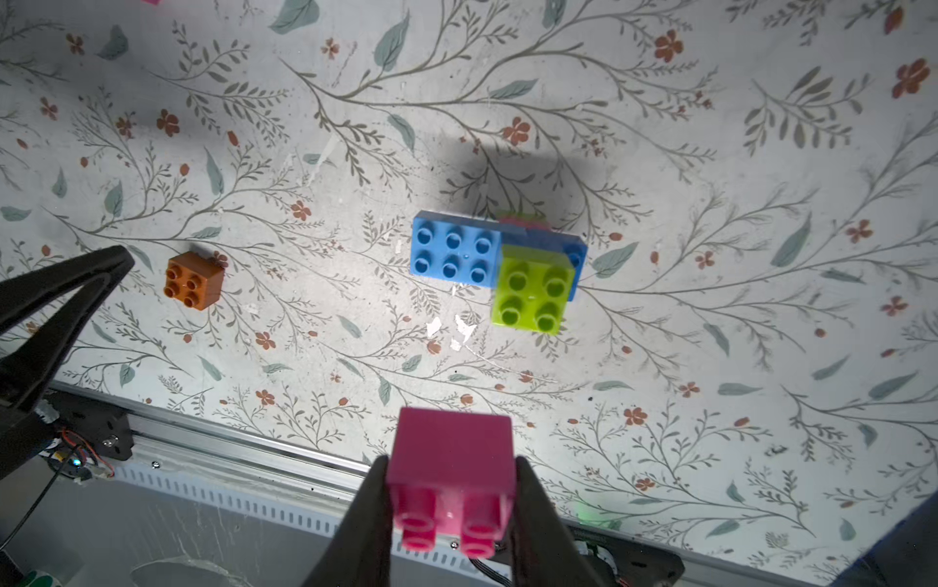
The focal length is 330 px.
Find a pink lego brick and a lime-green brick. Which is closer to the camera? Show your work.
Pink lego brick: at (451, 469), depth ~ 8.3 cm
Lime-green brick: at (535, 276), depth ~ 14.3 cm
Compare the depths: 8.3 < 14.3
Closer to the camera: pink lego brick
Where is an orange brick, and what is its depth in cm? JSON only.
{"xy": [193, 276], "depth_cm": 25.5}
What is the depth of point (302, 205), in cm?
24.4
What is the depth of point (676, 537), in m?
0.331
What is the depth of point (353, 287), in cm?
26.5
